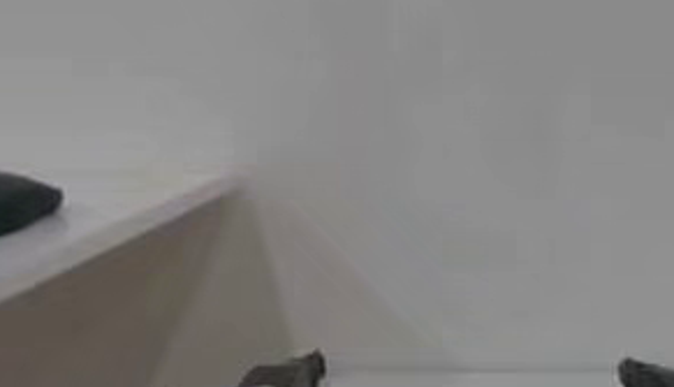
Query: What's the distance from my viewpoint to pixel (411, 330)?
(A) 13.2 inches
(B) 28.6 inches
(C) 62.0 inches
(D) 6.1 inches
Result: (B)
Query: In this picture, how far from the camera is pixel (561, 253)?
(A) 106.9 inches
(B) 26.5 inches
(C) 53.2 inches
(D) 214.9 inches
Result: (B)
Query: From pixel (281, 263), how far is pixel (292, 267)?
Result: 0.5 inches
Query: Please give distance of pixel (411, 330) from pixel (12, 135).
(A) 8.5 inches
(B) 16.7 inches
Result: (B)
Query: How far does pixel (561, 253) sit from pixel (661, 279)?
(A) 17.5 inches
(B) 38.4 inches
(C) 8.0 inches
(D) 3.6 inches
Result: (D)
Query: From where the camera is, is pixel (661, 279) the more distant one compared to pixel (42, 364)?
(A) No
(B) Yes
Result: (A)
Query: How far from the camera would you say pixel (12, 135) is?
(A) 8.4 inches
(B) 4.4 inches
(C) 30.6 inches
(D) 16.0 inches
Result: (C)
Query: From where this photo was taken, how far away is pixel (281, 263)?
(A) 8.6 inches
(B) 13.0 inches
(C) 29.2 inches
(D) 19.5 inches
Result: (C)
